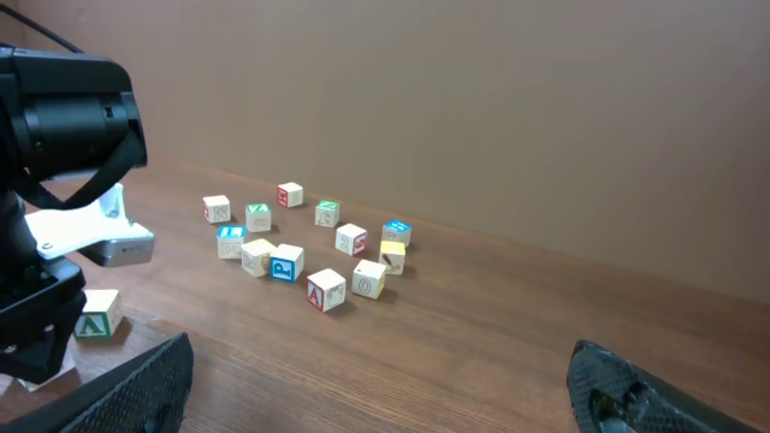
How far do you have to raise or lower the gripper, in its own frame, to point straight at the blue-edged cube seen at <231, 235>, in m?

For the arm to point straight at the blue-edged cube seen at <231, 235>, its up/down shift in the end effector's frame is 0.144 m down.

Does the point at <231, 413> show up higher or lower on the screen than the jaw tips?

In the image, the point at <231, 413> appears lower than the jaw tips.

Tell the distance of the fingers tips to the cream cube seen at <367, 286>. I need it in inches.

13.2 in from the fingertips.

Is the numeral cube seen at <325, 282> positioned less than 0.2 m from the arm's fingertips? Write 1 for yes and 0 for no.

0

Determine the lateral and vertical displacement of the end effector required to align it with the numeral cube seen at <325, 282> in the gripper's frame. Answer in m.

The alignment correction needed for the numeral cube seen at <325, 282> in the gripper's frame is 0.059 m to the left and 0.158 m down.

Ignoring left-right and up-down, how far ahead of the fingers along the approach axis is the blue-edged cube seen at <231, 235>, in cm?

Close to 34.2 cm.

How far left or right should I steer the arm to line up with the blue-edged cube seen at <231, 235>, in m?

0.182 m to the left to line up with the blue-edged cube seen at <231, 235>.

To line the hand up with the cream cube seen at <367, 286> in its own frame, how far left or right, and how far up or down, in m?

The alignment correction needed for the cream cube seen at <367, 286> in the gripper frame is 0.017 m to the left and 0.178 m down.

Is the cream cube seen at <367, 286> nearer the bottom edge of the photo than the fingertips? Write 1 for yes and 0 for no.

0.

